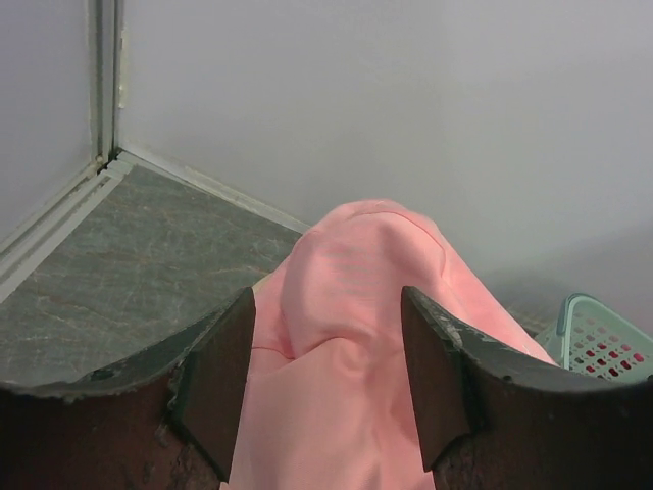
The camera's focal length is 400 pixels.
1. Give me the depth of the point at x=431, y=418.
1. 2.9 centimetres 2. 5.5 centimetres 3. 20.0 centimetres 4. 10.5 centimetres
4
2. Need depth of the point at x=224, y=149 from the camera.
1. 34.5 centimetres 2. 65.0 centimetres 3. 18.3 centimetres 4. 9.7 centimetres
2
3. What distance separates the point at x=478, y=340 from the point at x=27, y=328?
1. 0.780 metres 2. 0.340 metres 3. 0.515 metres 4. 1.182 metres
3
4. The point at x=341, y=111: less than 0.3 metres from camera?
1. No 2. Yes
1
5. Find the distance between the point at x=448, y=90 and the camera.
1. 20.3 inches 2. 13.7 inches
1
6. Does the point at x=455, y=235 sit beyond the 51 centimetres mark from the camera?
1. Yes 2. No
1
